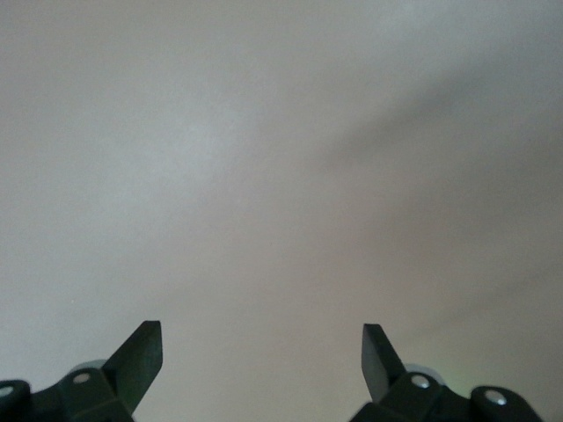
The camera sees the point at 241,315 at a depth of 23.3 inches.
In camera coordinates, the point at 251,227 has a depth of 21.4 inches.
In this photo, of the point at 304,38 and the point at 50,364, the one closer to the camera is the point at 304,38.
